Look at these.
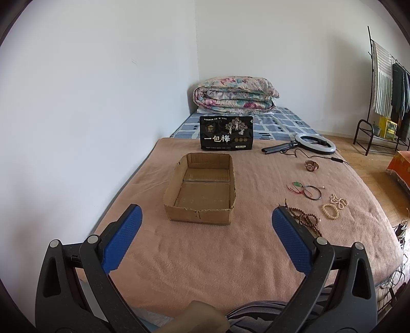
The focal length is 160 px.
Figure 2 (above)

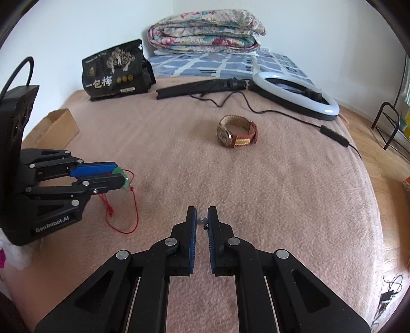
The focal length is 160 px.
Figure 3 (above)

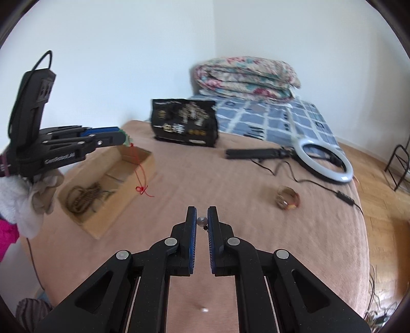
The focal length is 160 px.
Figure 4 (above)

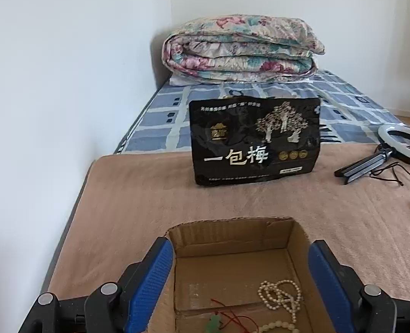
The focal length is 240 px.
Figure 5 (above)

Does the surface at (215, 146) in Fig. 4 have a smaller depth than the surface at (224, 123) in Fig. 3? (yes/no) No
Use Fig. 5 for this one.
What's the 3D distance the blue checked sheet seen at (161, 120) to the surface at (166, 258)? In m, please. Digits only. 0.663
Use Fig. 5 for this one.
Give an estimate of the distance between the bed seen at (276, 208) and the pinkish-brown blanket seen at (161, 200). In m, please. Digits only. 0.194
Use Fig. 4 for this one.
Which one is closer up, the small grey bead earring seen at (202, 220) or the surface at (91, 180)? small grey bead earring seen at (202, 220)
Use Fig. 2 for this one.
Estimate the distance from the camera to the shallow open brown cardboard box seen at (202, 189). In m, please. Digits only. 0.475
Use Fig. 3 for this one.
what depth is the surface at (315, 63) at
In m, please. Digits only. 0.874
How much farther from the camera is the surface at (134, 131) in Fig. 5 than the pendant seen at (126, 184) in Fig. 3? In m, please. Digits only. 0.521
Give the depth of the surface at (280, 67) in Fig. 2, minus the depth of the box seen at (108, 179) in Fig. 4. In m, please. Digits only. 0.993
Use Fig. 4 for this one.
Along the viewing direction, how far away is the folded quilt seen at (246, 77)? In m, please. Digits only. 0.903
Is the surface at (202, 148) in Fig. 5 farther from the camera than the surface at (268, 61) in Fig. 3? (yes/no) No
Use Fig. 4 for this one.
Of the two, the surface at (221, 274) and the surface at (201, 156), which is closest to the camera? surface at (221, 274)
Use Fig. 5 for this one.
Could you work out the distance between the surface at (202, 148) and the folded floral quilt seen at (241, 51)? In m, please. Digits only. 0.751
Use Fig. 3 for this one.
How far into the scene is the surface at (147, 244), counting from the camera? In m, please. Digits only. 0.132
